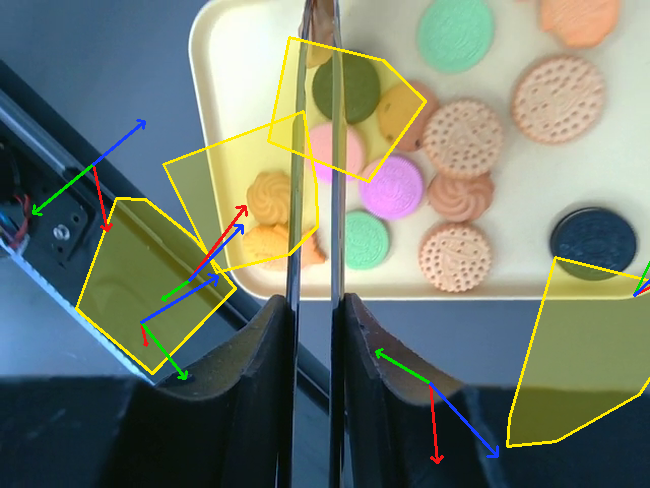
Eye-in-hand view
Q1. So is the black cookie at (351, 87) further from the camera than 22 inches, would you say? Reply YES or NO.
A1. NO

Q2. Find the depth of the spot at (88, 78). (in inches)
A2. 12.9

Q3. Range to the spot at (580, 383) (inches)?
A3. 11.2

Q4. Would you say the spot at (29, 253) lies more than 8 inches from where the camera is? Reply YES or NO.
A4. YES

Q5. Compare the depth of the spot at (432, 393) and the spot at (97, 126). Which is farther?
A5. spot at (97, 126)

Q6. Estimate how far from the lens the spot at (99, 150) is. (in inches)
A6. 13.6

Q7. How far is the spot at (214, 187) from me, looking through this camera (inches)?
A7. 12.1

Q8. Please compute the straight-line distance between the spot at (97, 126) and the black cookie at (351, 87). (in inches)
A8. 8.9

